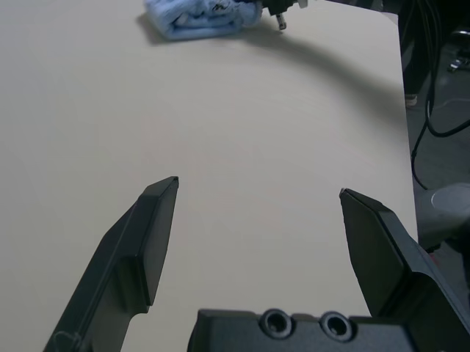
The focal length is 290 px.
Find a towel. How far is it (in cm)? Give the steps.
Pixel: (180, 20)
Edge pixels: (150, 20), (259, 20)
Span in the image = 259 - 150 = 109 px
Actual span ~ 17.0 cm
Depth = focal length * actual span / span in the image = 290 * 17.0 / 109 = 45.2 cm
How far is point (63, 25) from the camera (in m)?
0.440
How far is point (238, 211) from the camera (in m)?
0.261
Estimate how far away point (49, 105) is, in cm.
33.5
